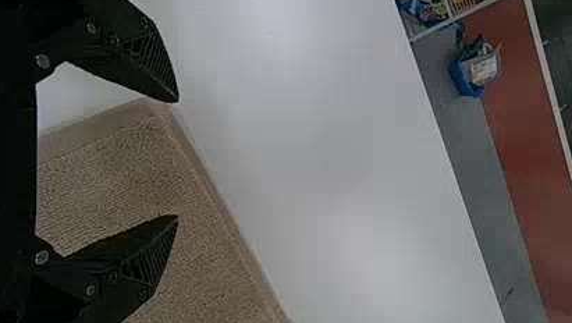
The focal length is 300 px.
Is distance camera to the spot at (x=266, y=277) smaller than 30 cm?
yes

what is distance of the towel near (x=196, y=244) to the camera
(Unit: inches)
The towel near (x=196, y=244) has a depth from the camera of 8.4 in.

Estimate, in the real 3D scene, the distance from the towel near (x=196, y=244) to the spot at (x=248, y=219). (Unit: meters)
The 3D distance between the towel near (x=196, y=244) and the spot at (x=248, y=219) comes to 0.042 m.

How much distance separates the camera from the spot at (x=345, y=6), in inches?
The z-distance from the camera to the spot at (x=345, y=6) is 11.2 in.

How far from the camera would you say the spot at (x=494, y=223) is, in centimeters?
The estimated depth of the spot at (x=494, y=223) from the camera is 177.0 cm.

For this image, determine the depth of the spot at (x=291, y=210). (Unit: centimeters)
The distance between the lens and the spot at (x=291, y=210) is 25.1 cm.

